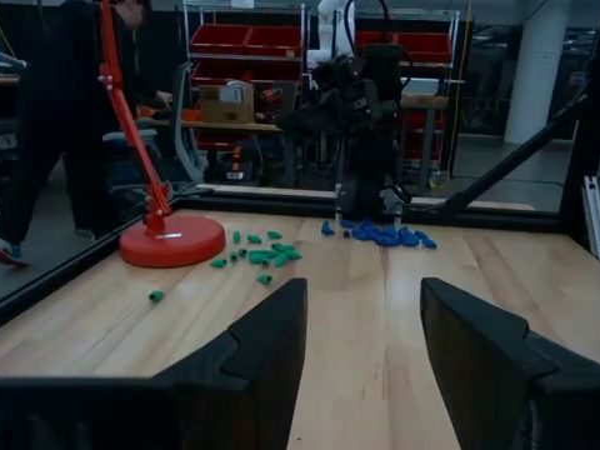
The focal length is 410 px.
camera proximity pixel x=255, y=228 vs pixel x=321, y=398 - Pixel x=321, y=398.
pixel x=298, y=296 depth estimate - 9.2 centimetres.
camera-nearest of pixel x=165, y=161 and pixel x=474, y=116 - Pixel x=165, y=161.
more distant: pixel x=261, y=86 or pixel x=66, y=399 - Pixel x=261, y=86.
